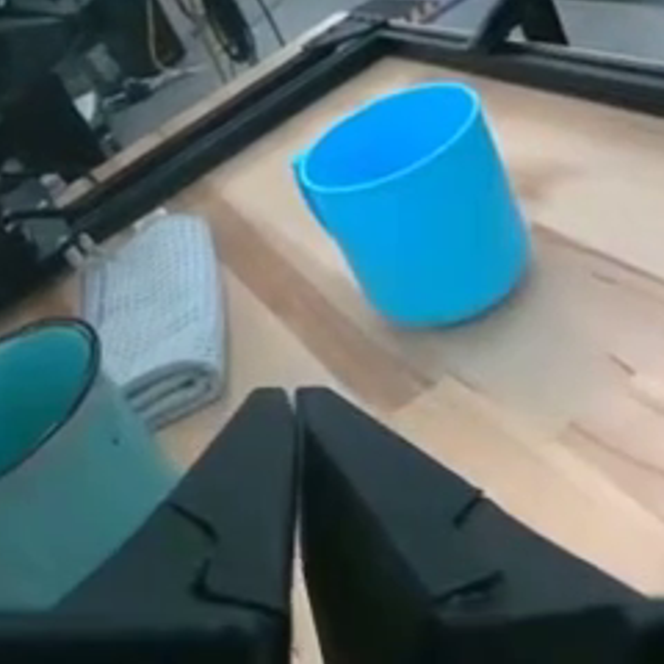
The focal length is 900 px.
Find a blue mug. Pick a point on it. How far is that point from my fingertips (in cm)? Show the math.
Where the fingertips would meet: at (289, 419), depth: about 10.9 cm
Blue mug: at (449, 261), depth: about 39.8 cm
Ahead = object depth - fingertip depth = 39.8 - 10.9 = 28.9 cm
Right of the fingertips: about 9.9 cm
Down from the fingertips: about -2.1 cm
Total distance = sqrt(ahead^2 + right^2 + down^2) = sqrt(28.9^2 + 9.9^2 + (-2.1)^2) = 30.6 cm
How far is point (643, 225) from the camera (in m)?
0.417
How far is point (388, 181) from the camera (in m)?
0.376
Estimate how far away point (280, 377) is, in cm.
46.4
